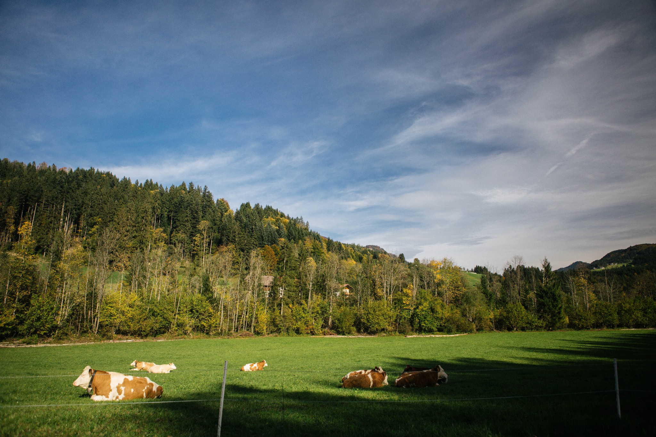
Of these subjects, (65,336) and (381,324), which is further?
(381,324)

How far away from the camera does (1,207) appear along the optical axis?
72.9m

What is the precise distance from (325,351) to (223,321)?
30.2 meters

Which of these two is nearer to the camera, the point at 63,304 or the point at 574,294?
the point at 63,304

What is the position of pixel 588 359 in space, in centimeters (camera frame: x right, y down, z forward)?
(1797, 973, 2023)

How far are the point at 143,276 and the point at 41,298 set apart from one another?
66.8ft

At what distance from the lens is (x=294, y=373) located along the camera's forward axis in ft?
57.5

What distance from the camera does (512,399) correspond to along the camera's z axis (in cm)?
958

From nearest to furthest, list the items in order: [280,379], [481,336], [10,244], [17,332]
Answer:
1. [280,379]
2. [17,332]
3. [481,336]
4. [10,244]

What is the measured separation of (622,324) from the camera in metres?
59.7

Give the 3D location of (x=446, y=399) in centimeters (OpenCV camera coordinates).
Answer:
(401, 615, 998)

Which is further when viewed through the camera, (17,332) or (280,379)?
(17,332)

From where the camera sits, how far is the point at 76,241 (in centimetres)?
7212

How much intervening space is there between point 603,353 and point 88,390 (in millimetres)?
33924

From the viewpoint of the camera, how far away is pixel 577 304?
7300 centimetres

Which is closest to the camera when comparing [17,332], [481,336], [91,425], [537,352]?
[91,425]

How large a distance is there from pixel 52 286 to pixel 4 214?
4892 cm

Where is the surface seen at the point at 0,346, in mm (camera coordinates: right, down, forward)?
(-36713, 14312, 32906)

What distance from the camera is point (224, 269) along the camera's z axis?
2808 inches

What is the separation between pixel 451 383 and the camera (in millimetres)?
13625

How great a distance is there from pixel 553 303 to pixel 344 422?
7033 centimetres

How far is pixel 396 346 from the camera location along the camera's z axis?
35.6 meters

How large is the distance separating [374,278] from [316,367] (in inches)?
2297
